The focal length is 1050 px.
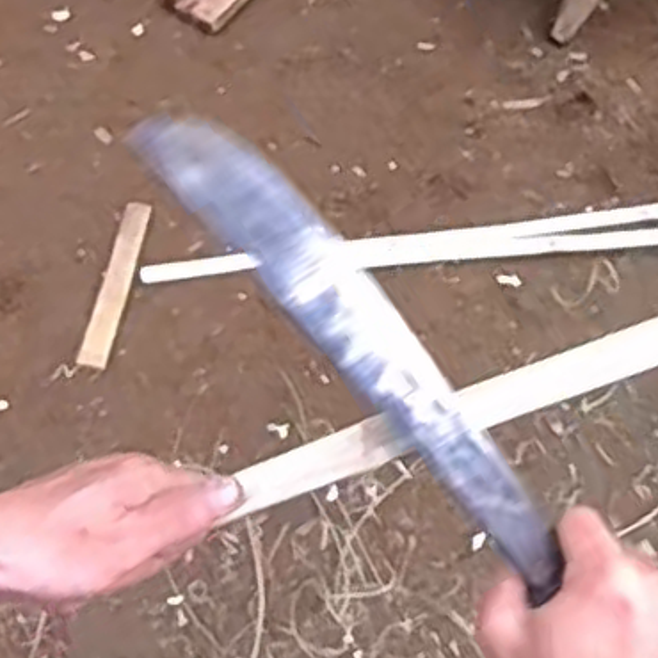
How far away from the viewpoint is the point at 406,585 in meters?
1.581

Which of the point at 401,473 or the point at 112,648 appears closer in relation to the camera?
the point at 112,648

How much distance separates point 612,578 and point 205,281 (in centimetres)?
138.8

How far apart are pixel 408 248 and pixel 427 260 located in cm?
4.1

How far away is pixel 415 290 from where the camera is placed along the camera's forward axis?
71.53 inches

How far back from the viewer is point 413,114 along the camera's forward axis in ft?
6.646

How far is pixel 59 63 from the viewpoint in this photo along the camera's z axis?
1971 mm

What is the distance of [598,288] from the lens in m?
1.871

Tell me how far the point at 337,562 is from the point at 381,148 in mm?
793

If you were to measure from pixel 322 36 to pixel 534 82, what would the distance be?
1.433 ft

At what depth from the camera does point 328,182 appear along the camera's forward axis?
1.913m

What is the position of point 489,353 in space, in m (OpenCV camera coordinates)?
(0.271, 0.039, 1.809)

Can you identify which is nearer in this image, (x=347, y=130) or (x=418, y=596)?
(x=418, y=596)

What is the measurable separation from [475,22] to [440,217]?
52.3 cm

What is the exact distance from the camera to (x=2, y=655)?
4.799 feet

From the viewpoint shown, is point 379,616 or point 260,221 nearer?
point 260,221

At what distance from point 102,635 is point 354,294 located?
119.3 cm

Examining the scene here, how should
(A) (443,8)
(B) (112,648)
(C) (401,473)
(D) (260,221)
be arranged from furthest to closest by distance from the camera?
1. (A) (443,8)
2. (C) (401,473)
3. (B) (112,648)
4. (D) (260,221)

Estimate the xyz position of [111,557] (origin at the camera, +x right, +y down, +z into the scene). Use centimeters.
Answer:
(-9.7, 10.1, 47.0)

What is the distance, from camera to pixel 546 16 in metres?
2.232

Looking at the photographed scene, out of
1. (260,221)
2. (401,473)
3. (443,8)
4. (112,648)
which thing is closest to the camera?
(260,221)

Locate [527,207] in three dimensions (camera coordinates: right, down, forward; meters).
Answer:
(0.360, -0.223, 1.933)

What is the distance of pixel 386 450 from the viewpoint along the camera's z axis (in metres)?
0.482
